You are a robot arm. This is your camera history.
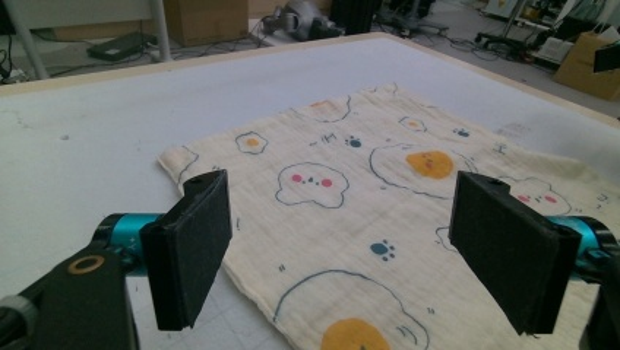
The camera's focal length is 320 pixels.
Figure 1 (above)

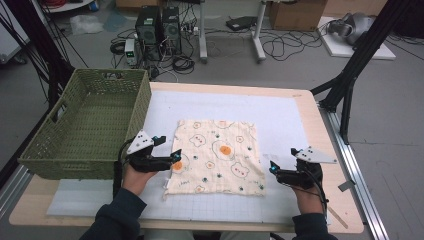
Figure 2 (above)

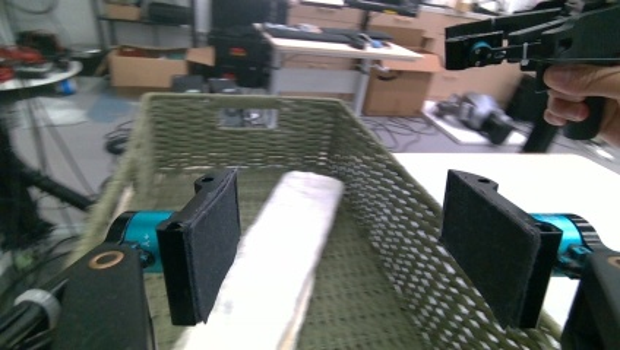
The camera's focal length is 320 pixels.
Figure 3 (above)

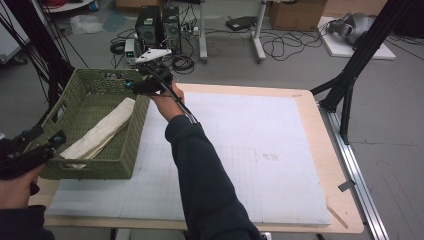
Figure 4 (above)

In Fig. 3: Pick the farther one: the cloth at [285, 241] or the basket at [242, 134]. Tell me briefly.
the basket

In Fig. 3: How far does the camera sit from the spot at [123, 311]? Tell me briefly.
About 0.05m from the camera.

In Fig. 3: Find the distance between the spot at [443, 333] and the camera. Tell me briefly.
0.26m or so.

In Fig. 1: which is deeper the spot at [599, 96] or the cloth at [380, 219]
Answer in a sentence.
The farther one is the spot at [599, 96].

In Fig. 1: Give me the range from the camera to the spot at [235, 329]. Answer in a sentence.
Its depth is about 0.15m.

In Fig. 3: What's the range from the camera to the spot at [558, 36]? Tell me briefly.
Approximately 0.21m.

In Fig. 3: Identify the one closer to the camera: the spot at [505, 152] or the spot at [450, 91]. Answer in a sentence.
The closer one is the spot at [505, 152].

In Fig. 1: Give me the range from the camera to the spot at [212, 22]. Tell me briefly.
Maybe 2.20m.

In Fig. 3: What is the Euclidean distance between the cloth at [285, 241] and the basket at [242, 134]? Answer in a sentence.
The distance is about 0.19m.

